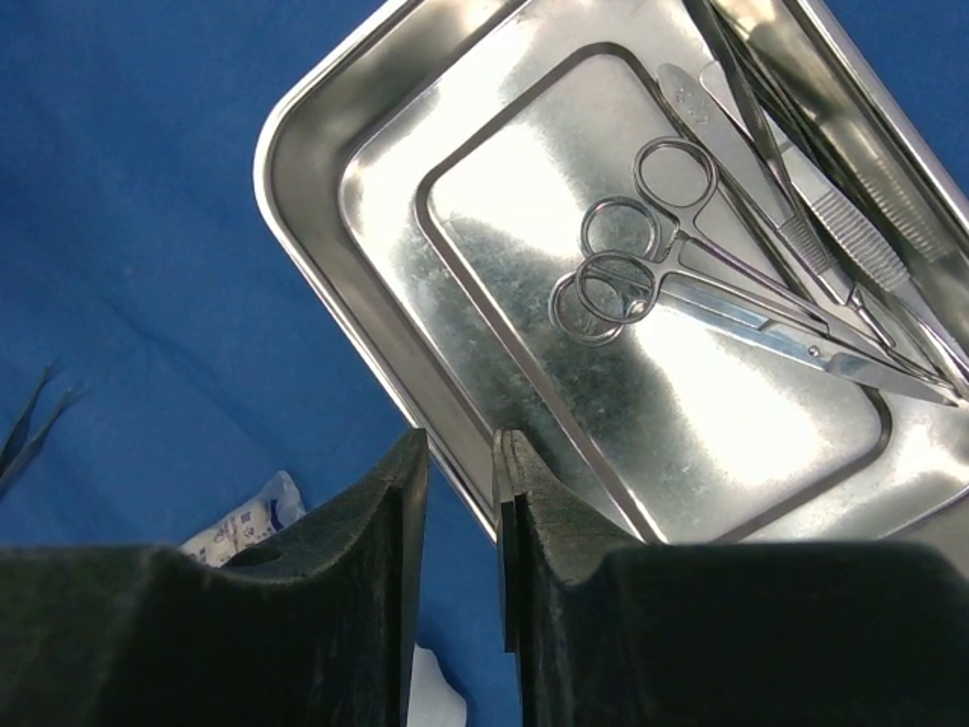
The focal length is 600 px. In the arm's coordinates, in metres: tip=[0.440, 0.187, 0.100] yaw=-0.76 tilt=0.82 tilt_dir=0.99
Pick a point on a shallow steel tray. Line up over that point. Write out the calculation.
Shallow steel tray: pixel (432, 165)
Where the gripper would land: (504, 399)
Error right in the image ≈ -0.025 m
Error up in the image ≈ 0.085 m
Image right, in the arm's axes = (cos(yaw), sin(yaw)) = (cos(-0.76), sin(-0.76)) = (0.725, -0.689)
Image up, in the arm's axes = (-sin(yaw), cos(yaw)) = (0.689, 0.725)
Move = error right × image right + error up × image up = -0.025 × (0.725, -0.689) + 0.085 × (0.689, 0.725) = (0.040, 0.079) m
Target = tip + move = (0.440, 0.187) + (0.040, 0.079) = (0.480, 0.266) m
Distance to move = √(0.040² + 0.079²) = 0.089 m
Lined up to begin with (within 0.02 m)? 0.089 ≥ 0.02, so no
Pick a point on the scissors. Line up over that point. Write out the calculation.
Scissors: pixel (812, 336)
Where the gripper would land: (504, 399)
Error right in the image ≈ 0.105 m
Error up in the image ≈ 0.023 m
Image right, in the arm's axes = (cos(yaw), sin(yaw)) = (cos(-0.76), sin(-0.76)) = (0.725, -0.689)
Image up, in the arm's axes = (-sin(yaw), cos(yaw)) = (0.689, 0.725)
Move = error right × image right + error up × image up = 0.105 × (0.725, -0.689) + 0.023 × (0.689, 0.725) = (0.092, -0.056) m
Target = tip + move = (0.440, 0.187) + (0.092, -0.056) = (0.532, 0.131) m
Distance to move = √(0.092² + (-0.056)²) = 0.108 m
Lined up to begin with (within 0.02 m)? 0.108 ≥ 0.02, so no
